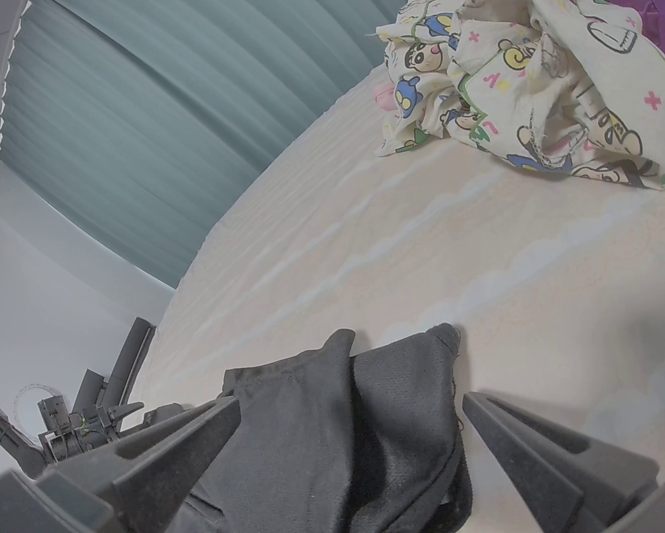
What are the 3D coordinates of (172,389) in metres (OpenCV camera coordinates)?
(-0.311, 0.232, 0.391)

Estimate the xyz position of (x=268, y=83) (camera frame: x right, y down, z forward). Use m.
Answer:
(-0.359, -0.998, 1.145)

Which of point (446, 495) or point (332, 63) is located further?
point (332, 63)

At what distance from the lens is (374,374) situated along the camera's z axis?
0.116 meters

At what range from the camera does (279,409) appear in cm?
14.7

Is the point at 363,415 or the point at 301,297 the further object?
the point at 301,297

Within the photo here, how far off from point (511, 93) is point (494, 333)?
135 mm

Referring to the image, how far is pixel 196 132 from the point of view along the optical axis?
1313mm

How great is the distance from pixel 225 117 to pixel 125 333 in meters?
2.060

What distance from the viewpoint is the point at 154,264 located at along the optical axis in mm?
2096

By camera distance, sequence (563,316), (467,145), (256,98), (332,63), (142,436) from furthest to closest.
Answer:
1. (256,98)
2. (332,63)
3. (467,145)
4. (563,316)
5. (142,436)

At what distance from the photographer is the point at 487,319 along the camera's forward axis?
10.2 centimetres

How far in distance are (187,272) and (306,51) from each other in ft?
4.285

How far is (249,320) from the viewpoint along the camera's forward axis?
28.9 cm

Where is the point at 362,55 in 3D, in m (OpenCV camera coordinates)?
(0.143, -1.107, 1.050)

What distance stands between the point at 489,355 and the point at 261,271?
1.027 feet

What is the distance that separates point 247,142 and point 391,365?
1.601 metres

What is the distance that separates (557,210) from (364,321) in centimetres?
13.3

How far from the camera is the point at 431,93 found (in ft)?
0.592

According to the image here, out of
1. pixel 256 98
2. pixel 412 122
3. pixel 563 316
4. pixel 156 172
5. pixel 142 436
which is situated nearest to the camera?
pixel 142 436

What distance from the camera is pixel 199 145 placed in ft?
4.510

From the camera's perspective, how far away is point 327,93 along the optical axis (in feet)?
3.906

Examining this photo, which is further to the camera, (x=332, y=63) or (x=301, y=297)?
(x=332, y=63)
